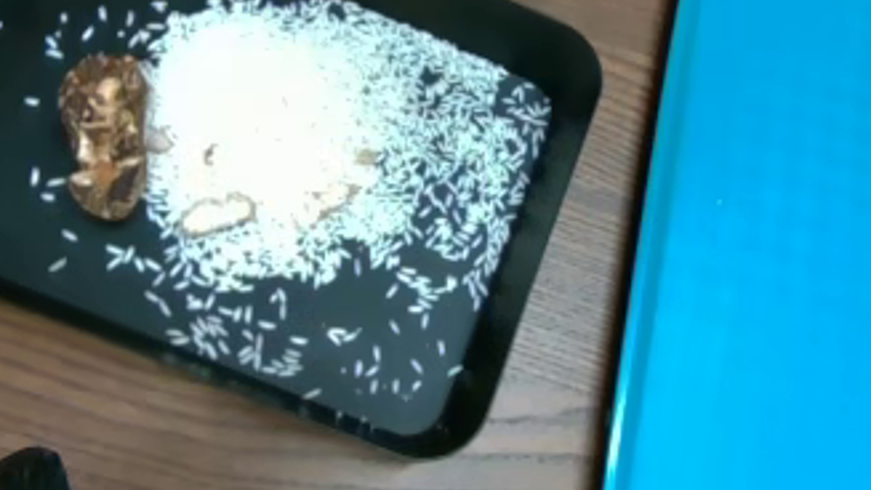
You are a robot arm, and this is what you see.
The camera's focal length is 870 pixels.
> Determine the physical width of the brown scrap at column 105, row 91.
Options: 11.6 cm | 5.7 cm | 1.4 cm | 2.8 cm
2.8 cm
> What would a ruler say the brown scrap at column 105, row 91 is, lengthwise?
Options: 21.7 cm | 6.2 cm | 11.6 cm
6.2 cm
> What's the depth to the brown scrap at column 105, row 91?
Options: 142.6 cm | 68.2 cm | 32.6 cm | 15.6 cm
32.6 cm
